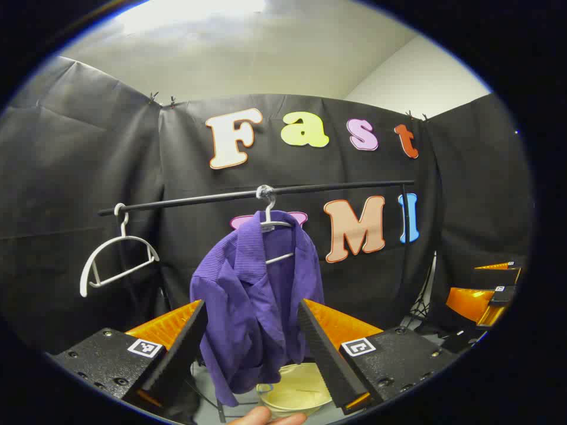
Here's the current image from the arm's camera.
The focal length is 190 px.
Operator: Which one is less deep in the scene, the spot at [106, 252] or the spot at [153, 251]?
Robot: The spot at [106, 252].
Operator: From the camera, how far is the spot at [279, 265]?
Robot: 43.0 centimetres.
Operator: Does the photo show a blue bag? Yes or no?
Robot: No.
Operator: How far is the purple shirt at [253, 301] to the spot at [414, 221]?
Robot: 79.2 centimetres.
